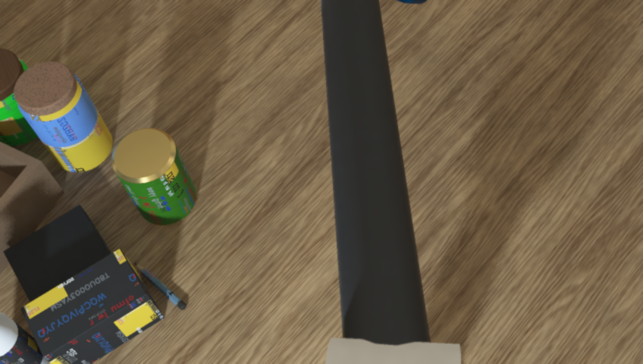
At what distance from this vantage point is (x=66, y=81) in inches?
36.59

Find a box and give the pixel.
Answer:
[92, 312]

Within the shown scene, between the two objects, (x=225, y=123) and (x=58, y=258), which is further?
(x=225, y=123)

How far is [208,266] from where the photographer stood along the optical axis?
0.945 m

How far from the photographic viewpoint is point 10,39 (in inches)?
45.81

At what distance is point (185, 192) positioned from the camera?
0.950 meters

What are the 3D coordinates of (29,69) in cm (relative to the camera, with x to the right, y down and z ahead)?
(-34.4, -13.3, 94.4)

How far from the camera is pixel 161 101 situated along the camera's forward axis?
3.537 ft

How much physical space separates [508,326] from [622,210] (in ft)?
0.655

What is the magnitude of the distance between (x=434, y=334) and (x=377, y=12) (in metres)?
0.397

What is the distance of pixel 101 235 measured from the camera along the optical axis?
981 mm

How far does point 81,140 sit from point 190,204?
155mm

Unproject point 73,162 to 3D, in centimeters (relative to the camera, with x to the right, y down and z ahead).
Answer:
(-31.1, -2.4, 100.5)

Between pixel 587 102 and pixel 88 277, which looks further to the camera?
pixel 587 102

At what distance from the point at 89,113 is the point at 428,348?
2.208 feet

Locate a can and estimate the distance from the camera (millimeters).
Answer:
(155, 176), 888 millimeters

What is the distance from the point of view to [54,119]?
92.8 centimetres

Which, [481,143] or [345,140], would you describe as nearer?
[345,140]

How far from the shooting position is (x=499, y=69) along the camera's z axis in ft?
3.445
